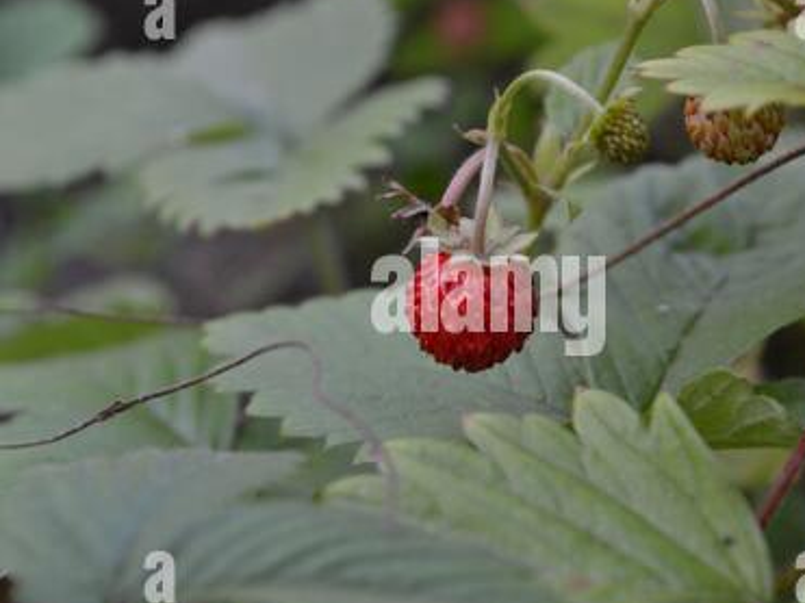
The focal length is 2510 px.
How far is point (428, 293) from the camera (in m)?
0.258
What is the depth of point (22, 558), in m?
0.218
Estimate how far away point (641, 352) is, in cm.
29.0
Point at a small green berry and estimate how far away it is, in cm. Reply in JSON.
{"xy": [621, 133], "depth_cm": 26.4}
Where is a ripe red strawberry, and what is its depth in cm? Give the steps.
Pixel: (469, 311)
Edges: (406, 302), (532, 317)
Size in the image = sqrt((532 - 406)^2 + (317 - 302)^2) = 127 px
Physical size: about 1.3 cm
Distance = focal length * physical size / size in the image = 2510 * 1.3 / 127 = 25.7 cm
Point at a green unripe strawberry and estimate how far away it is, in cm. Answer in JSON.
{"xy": [734, 131], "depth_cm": 25.9}
